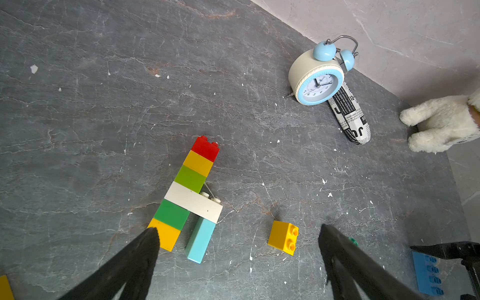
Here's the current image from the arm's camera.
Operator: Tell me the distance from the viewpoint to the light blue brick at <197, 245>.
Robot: 0.178 m
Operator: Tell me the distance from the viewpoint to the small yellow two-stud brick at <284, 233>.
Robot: 0.216 m
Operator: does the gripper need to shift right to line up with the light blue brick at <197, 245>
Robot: no
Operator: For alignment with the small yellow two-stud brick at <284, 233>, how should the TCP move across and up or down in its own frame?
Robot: right: 0.057 m, then down: 0.107 m
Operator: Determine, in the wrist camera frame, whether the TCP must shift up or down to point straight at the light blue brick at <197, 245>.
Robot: down
